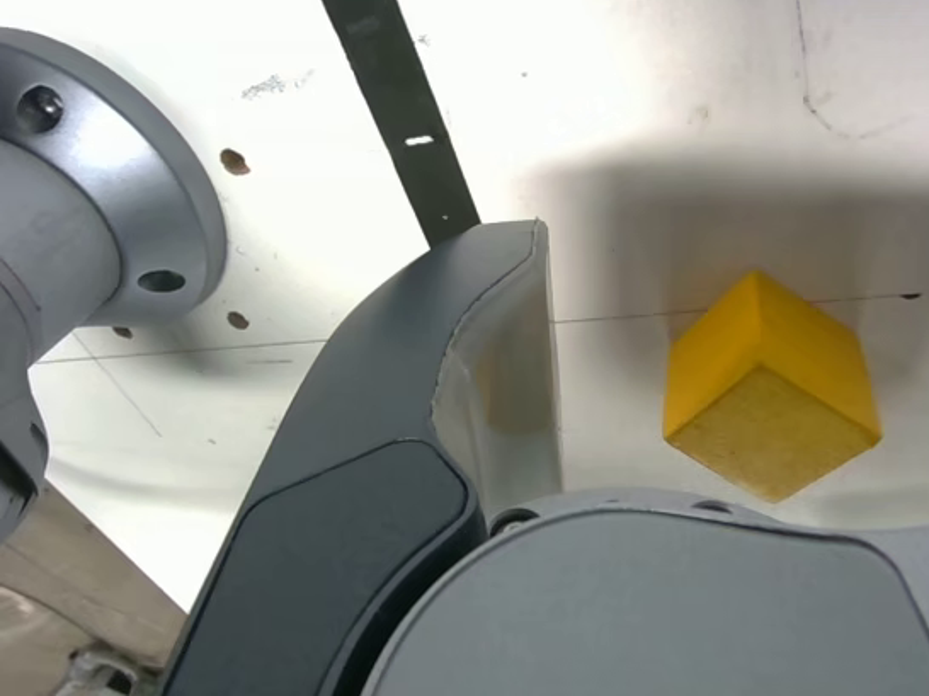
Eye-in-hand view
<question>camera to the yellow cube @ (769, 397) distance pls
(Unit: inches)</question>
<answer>Around 7 in.</answer>
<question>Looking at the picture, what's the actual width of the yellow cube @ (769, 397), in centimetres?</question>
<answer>Around 6 cm.</answer>
